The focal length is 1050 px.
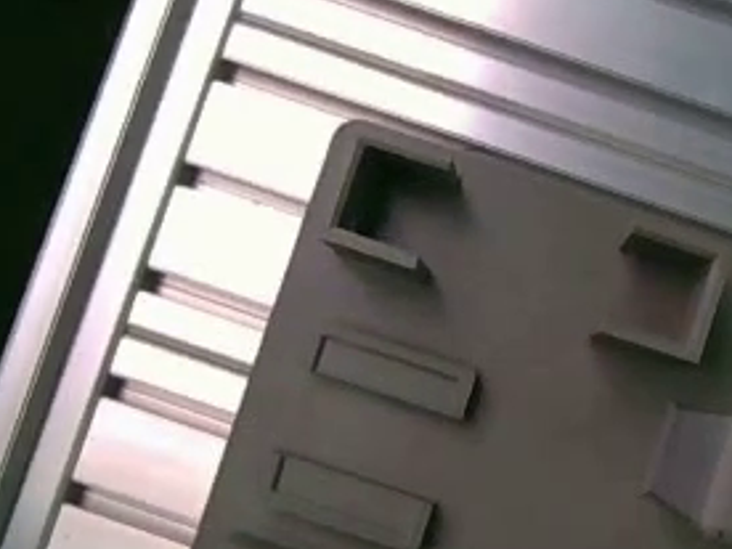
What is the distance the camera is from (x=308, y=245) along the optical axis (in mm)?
375

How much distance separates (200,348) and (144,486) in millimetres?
52

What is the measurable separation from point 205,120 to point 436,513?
0.532 ft

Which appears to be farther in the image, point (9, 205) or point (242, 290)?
point (9, 205)

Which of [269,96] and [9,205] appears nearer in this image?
[269,96]

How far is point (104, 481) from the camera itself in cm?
38.4

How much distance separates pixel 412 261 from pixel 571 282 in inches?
2.55

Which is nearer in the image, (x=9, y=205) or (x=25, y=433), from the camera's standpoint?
(x=25, y=433)

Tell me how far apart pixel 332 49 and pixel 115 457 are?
16.5 cm

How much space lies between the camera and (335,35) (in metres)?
0.390

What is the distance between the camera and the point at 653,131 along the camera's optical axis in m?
0.370

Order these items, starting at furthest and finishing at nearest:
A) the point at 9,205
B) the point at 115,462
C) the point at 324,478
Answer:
the point at 9,205 > the point at 115,462 > the point at 324,478

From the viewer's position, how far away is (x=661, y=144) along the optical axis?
0.369 m

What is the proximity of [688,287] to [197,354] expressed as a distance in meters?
0.174

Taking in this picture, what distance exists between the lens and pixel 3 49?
4.120ft

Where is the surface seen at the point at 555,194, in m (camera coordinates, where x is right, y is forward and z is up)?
(0.067, 0.366, 0.028)

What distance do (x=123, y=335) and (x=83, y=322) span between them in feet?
0.047

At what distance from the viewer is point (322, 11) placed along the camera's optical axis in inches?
15.40

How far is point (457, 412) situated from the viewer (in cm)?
35.1

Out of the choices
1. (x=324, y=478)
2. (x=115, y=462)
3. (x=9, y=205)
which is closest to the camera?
(x=324, y=478)

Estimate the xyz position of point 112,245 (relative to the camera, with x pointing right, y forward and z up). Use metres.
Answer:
(-0.088, 0.391, 0.010)

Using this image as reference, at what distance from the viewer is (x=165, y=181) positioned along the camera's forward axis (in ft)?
1.280

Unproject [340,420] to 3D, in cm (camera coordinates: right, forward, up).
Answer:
(-0.8, 36.6, -5.1)
